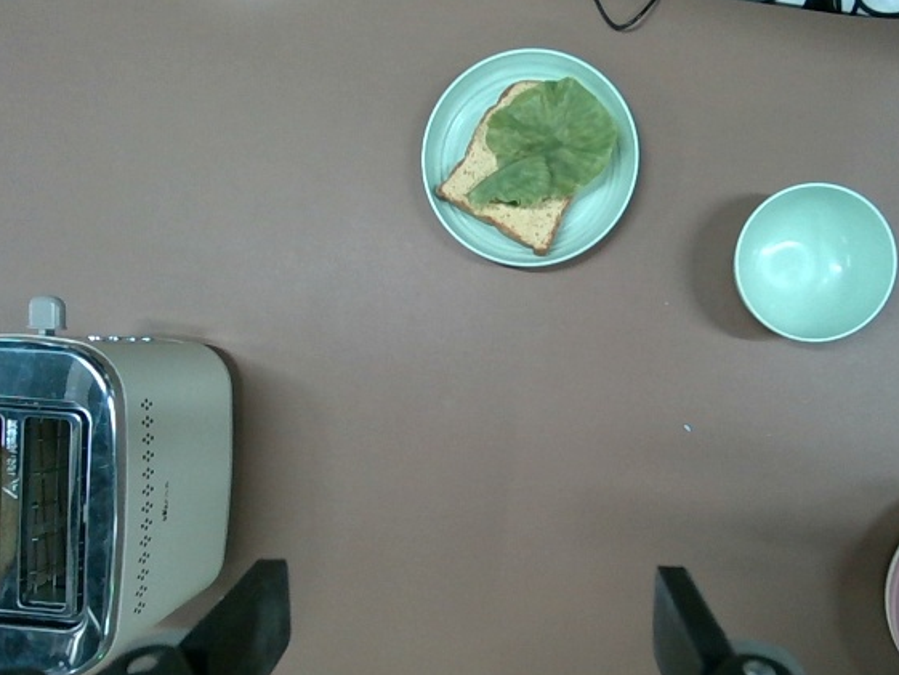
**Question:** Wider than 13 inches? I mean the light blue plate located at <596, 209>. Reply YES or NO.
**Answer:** NO

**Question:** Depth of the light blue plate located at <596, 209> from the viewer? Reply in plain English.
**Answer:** The camera is 23 inches from the light blue plate located at <596, 209>.

